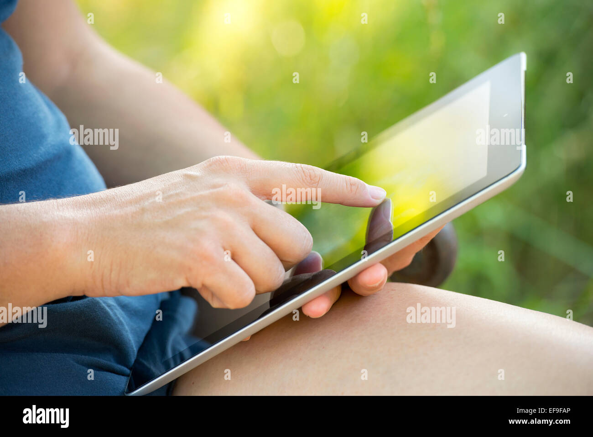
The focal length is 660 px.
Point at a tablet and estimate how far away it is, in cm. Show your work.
Position in the image: (363, 237)
Edge pixels: (126, 391), (523, 97)
Apparent size = √((523 - 126)² + (391 - 97)²) = 494 px
Physical size ≈ 24.3 cm
Depth = focal length · physical size / apparent size = 660 · 24.3 / 494 = 32.5 cm
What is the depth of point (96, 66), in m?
0.465
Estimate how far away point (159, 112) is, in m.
0.465
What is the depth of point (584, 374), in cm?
27.6
